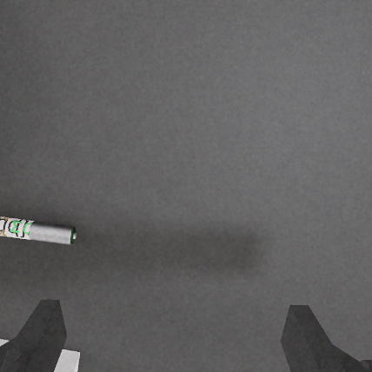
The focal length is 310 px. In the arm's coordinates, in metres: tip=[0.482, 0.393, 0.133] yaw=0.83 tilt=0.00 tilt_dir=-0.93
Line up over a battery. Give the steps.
Battery: at (32, 230)
Spot straight below the gripper: (175, 253)
Offset right in the image ≈ -0.077 m
Offset up in the image ≈ 0.020 m
Image right, in the arm's axes = (cos(yaw), sin(yaw)) = (cos(0.83), sin(0.83)) = (0.675, 0.738)
Image up, in the arm's axes = (-sin(yaw), cos(yaw)) = (-0.738, 0.675)
Move = offset right * image right + offset up * image up = -0.077 * (0.675, 0.738) + 0.020 * (-0.738, 0.675) = (-0.067, -0.043) m
Target = tip + move = (0.482, 0.393) + (-0.067, -0.043) = (0.415, 0.350) m
Distance to move = sqrt((-0.067)^2 + (-0.043)^2) = 0.080 m
Lined up before the move (within 0.02 m)? 0.080 >= 0.02, so no
